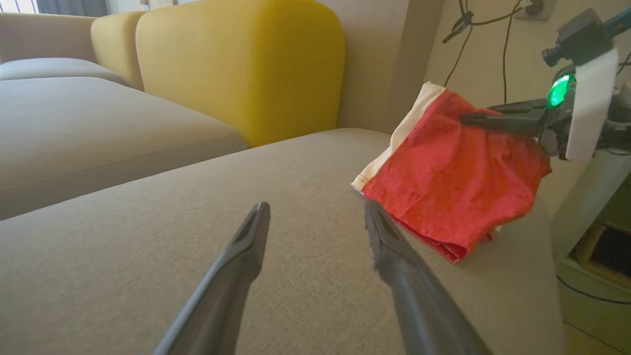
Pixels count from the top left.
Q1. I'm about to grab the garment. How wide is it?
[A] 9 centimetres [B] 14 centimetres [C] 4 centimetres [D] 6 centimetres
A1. B

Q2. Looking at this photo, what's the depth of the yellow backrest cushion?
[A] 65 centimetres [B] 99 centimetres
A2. A

